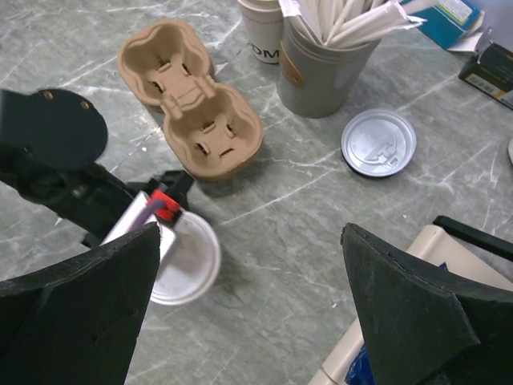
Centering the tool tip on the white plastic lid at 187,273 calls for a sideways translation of six centimetres left.
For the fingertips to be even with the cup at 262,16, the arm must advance thirty centimetres.
